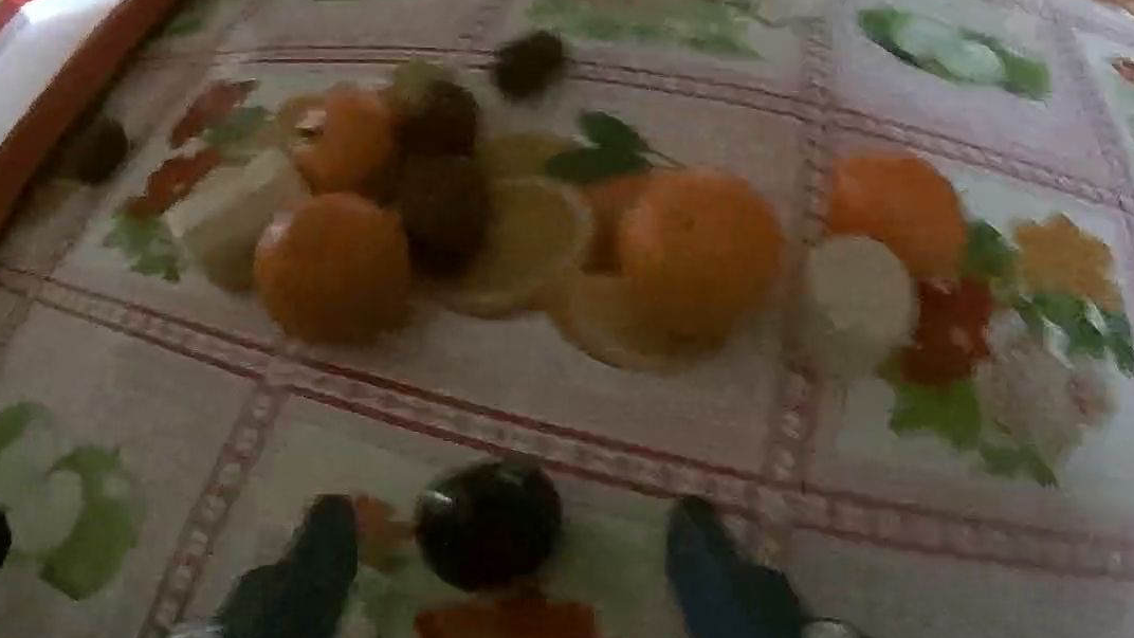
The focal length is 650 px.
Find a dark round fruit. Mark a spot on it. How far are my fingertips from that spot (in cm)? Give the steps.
Where the fingertips would meet: pixel (511, 518), depth ≈ 12.9 cm
Dark round fruit: pixel (490, 524), depth ≈ 11.2 cm
Forward = object depth − fingertip depth = 11.2 − 12.9 = -1.7 cm
Right of the fingertips ≈ -0.4 cm
Down from the fingertips ≈ -0.4 cm
Total distance = √(forward² + right² + down²) = √((-1.7)² + (-0.4)² + (-0.4)²) = 1.8 cm
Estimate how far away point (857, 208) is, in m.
0.127
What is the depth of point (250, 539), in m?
0.135
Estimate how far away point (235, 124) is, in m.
0.212
